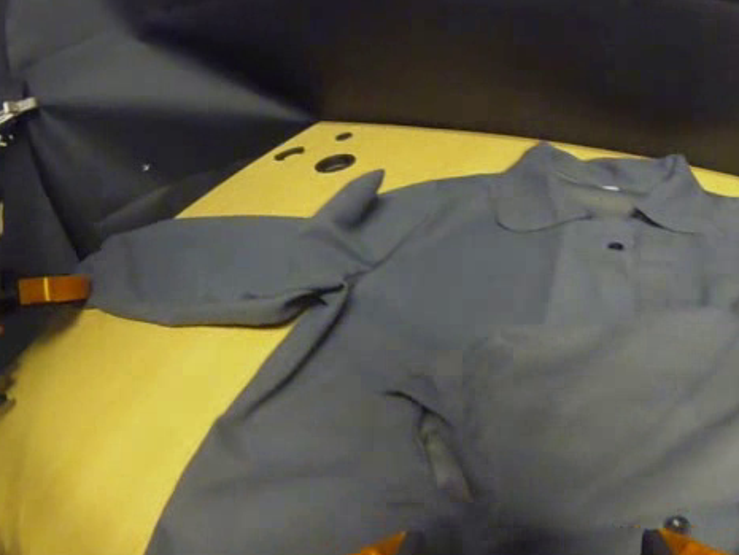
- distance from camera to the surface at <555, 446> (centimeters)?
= 26.2
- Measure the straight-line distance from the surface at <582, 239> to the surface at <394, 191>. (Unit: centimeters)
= 21.1
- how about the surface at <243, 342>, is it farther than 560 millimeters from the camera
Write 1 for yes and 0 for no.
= 0
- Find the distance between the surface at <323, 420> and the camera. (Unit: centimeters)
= 33.2
